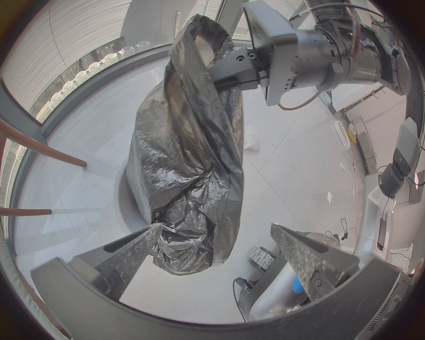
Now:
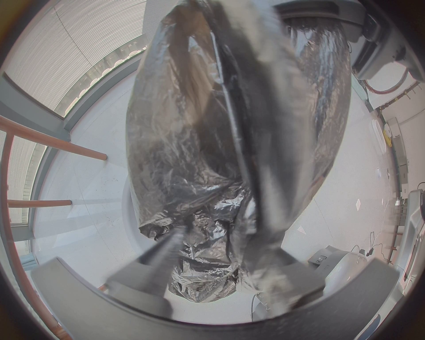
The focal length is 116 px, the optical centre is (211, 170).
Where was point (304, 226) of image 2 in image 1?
[269, 216]
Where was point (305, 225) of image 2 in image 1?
[270, 215]
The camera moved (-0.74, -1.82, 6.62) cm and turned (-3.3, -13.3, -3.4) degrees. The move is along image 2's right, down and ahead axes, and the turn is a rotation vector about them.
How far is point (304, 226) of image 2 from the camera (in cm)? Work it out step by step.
Match in image 1: (269, 216)
Lens distortion: too large to triangulate
Depth ~ 35.3 cm
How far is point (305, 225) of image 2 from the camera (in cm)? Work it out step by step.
Match in image 1: (270, 215)
Lens distortion: too large to triangulate
Depth ~ 35.4 cm
